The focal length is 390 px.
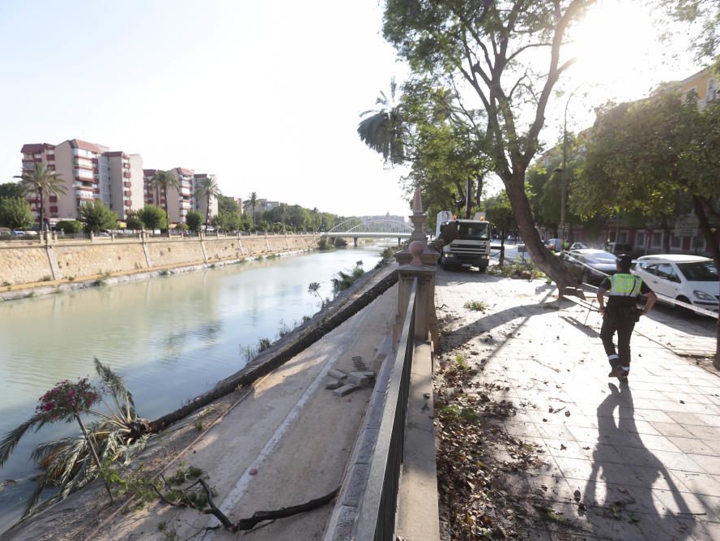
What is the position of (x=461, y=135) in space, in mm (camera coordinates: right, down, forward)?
(2580, -3429, 9893)

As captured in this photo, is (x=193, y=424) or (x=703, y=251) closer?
(x=193, y=424)

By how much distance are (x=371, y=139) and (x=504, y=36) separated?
2725 cm

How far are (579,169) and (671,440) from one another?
17.0ft

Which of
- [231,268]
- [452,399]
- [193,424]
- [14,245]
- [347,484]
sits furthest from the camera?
[231,268]

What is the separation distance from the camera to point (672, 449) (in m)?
3.61

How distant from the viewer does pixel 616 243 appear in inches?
1140

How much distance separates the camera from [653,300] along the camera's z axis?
5227mm

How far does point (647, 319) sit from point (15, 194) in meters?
61.0

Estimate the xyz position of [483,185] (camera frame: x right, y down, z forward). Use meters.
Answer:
(9.73, -6.68, 30.50)

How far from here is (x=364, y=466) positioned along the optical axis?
110 inches

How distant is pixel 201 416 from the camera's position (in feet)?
21.5

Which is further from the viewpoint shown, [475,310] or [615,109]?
[475,310]

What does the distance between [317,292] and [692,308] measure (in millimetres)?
20483

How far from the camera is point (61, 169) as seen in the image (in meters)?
59.4

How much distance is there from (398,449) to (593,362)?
5023 millimetres

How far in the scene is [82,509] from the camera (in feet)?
15.7

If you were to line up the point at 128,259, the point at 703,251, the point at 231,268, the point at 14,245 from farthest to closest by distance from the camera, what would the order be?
the point at 231,268, the point at 128,259, the point at 703,251, the point at 14,245

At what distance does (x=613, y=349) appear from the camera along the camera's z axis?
521cm

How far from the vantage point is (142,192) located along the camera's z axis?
71.1 m

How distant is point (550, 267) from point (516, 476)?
7946mm

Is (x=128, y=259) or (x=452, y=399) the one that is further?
(x=128, y=259)

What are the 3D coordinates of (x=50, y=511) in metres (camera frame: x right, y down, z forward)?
(-3.97, 3.09, 4.89)
